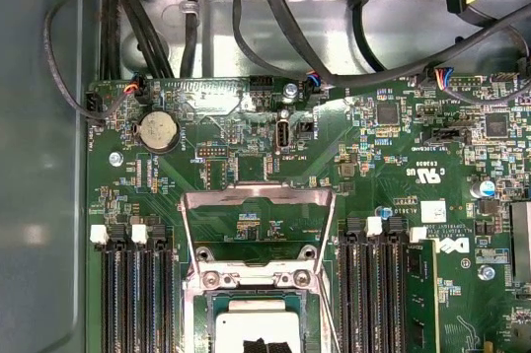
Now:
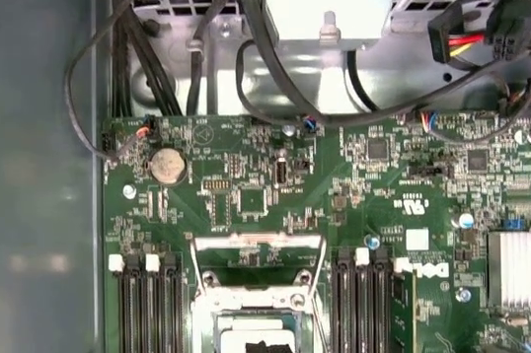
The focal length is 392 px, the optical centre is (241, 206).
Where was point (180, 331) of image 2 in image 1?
[169, 314]
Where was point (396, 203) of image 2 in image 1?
[409, 171]
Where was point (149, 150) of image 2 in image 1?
[138, 114]
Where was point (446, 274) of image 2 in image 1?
[466, 250]
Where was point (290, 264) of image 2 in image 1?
[293, 239]
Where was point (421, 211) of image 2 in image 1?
[437, 180]
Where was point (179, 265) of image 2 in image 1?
[169, 239]
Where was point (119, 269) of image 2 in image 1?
[103, 241]
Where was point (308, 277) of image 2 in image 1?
[313, 253]
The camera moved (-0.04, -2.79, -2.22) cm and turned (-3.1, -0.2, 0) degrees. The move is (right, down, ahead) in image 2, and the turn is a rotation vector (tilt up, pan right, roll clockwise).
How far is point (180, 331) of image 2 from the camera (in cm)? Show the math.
Same point in image 1: (169, 314)
Lens distortion: small
With the camera's turn undone = (169, 314) rotated by (3.1, 0.2, 0) degrees = (171, 291)
Disparity in y = 291 − 331 = -40 px
Pixels from centre = 291 − 206 = 85 px
Depth = (focal length × move down − pixels from centre × move ahead) / disparity = (392 × (-2.79) − 85 × (-2.22)) / (-40) = (-1093.68 − (-188.7)) / (-40) = -904.98 / (-40) = 22.6 cm
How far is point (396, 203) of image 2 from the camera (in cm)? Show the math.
Same point in image 1: (409, 171)
Lens distortion: small
With the camera's turn undone = (409, 171) rotated by (3.1, 0.2, 0) degrees = (412, 149)
Disparity in y = 149 − 203 = -54 px
Pixels from centre = 149 − 206 = -57 px
Depth = (focal length × move down − pixels from centre × move ahead) / disparity = (392 × (-2.79) − (-57) × (-2.22)) / (-54) = (-1093.68 − 126.54) / (-54) = -1220.22 / (-54) = 22.6 cm
